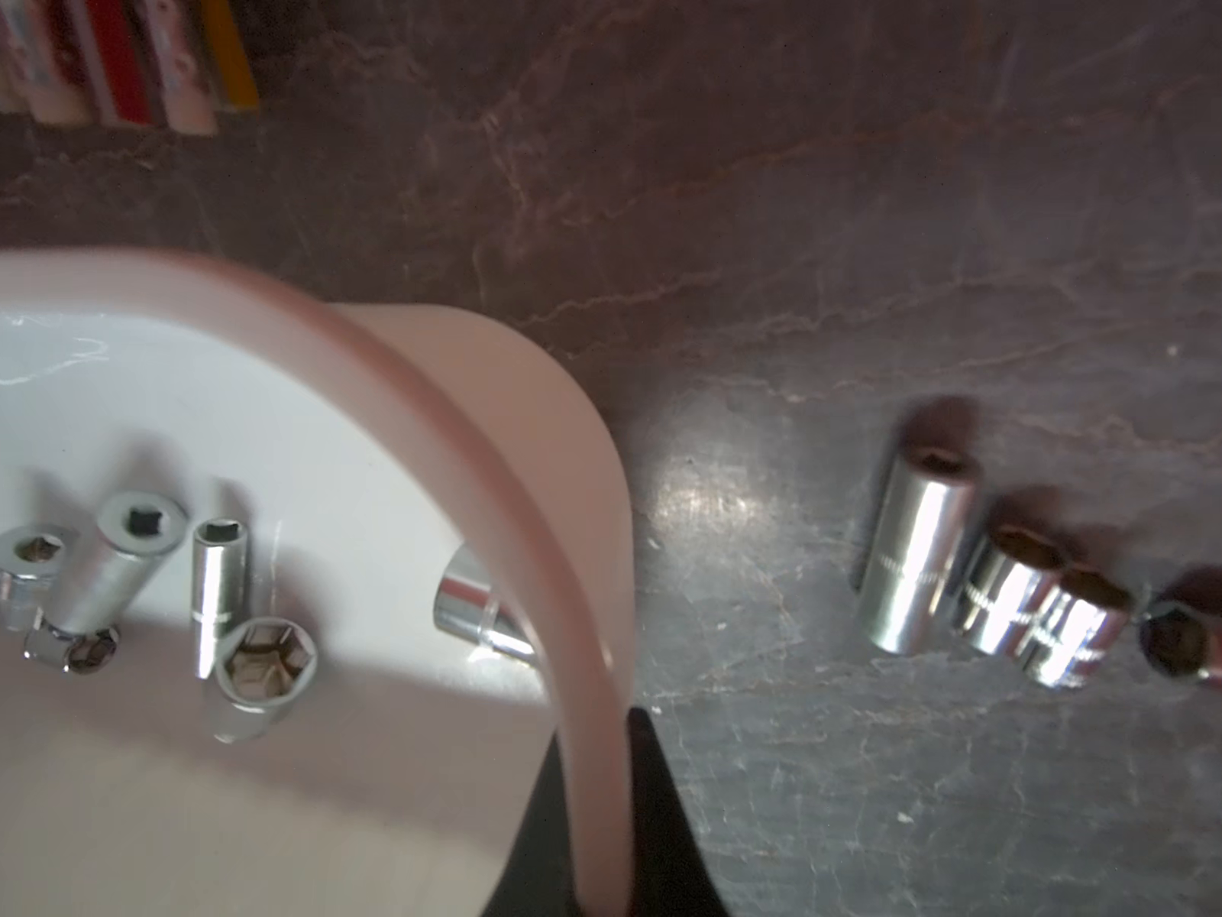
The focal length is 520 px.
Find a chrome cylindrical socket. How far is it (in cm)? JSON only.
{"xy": [933, 475], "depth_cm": 11.0}
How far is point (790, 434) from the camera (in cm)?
12.5
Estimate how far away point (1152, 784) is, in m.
0.158
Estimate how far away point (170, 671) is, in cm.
18.5
